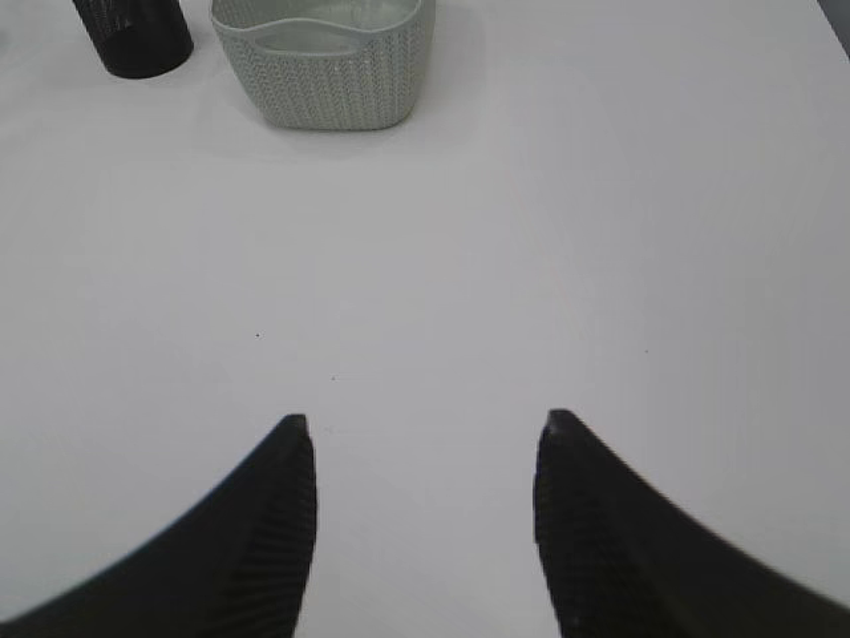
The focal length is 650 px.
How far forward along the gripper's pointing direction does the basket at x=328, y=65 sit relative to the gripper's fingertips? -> 0.376m.
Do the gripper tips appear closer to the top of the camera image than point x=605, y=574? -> Yes.
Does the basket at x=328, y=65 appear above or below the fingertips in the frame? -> Above.
